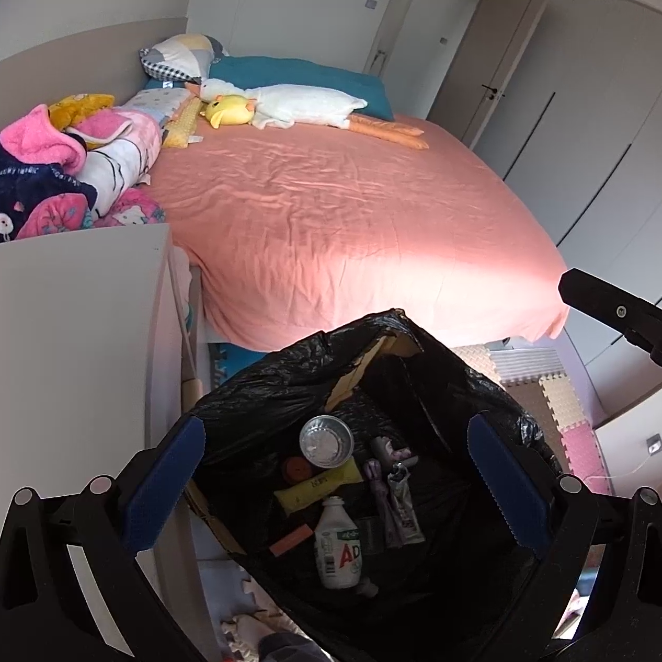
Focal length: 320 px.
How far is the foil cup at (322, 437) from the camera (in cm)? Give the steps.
Real size ≈ 8.2 cm
Edges: (308, 420), (344, 462)
Apparent size = √((344 − 308)² + (462 − 420)²) = 55 px
Distance from the camera = focal length × real size / apparent size = 320 × 8.2 / 55 = 47.7 cm
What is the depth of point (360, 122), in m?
1.292
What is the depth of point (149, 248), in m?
0.251
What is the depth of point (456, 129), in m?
2.232
